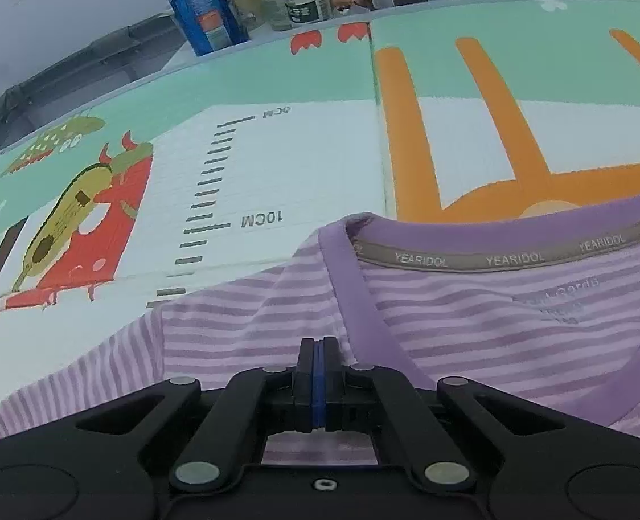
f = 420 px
depth to the spot at (489, 187): 0.214 meters
distance camera to the spot at (553, 328): 0.142 meters
sensor-to-spot at (16, 244) distance: 0.335 meters
camera depth of the spot at (277, 128): 0.300 meters
closest to lens, the spot at (332, 60) or the spot at (58, 273): the spot at (58, 273)
